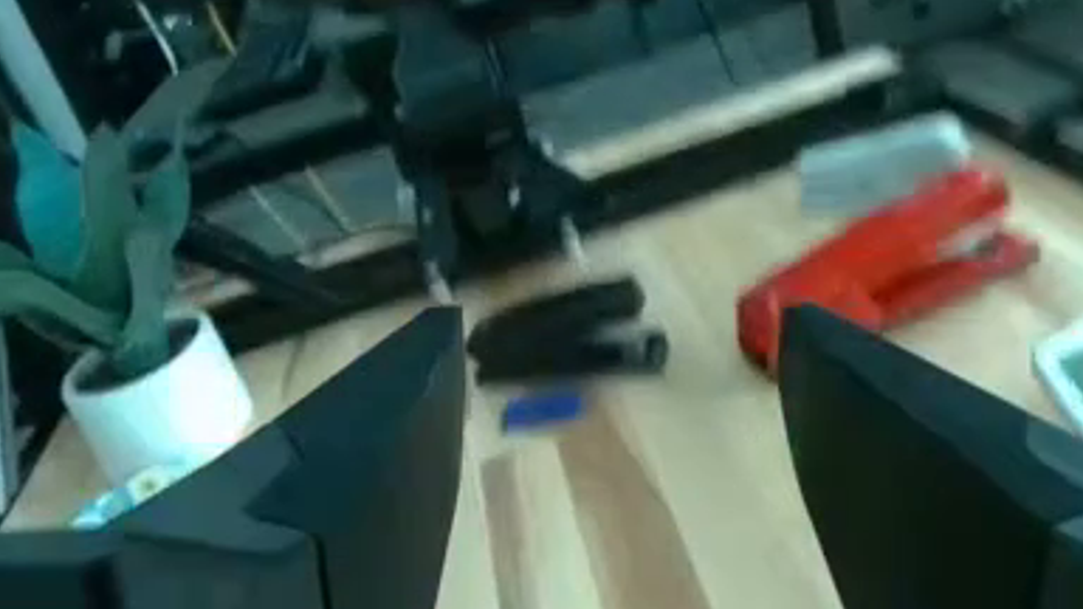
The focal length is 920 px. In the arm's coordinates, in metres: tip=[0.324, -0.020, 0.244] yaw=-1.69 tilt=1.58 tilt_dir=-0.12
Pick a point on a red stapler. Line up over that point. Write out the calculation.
Red stapler: at (929, 249)
Going straight down, the gripper lands: below the image
Offset right in the image ≈ 0.149 m
Offset up in the image ≈ 0.359 m
Image right, in the arm's axes = (cos(yaw), sin(yaw)) = (cos(-1.69), sin(-1.69)) = (-0.119, -0.993)
Image up, in the arm's axes = (-sin(yaw), cos(yaw)) = (0.993, -0.119)
Move = offset right × image right + offset up × image up = 0.149 × (-0.119, -0.993) + 0.359 × (0.993, -0.119) = (0.339, -0.191) m
New position = tip + move = (0.324, -0.020) + (0.339, -0.191) = (0.663, -0.211) m
Distance to move = √(0.339² + (-0.191)²) = 0.389 m
Lined up already (within 0.02 m)? 0.389 ≥ 0.02, so no
